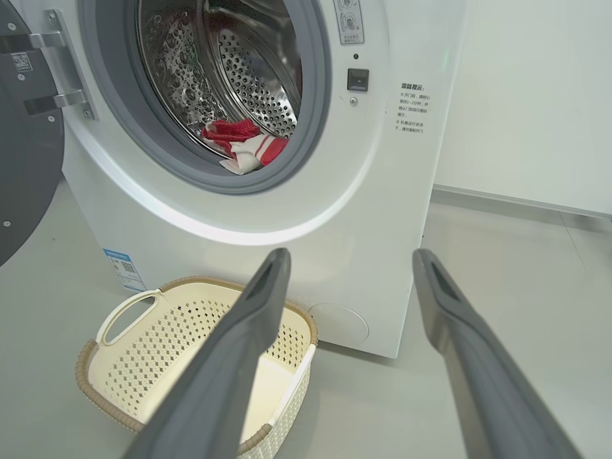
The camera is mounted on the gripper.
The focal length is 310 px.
Query: Estimate depth: the spot at (568, 96).
Result: About 66.4 centimeters.
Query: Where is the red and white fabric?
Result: inside the washing machine drum
Query: Depth of the surface at (173, 214) from the viewer?
Result: About 50.3 centimeters.
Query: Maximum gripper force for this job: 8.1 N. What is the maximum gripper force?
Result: The maximum gripper force is 8.1 N.
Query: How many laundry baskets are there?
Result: There is one laundry basket.
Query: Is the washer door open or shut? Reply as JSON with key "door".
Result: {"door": "open"}
Query: is the camera less than 200 centimeters away from the surface at (573, 145)
(Y/N)
Result: Y.
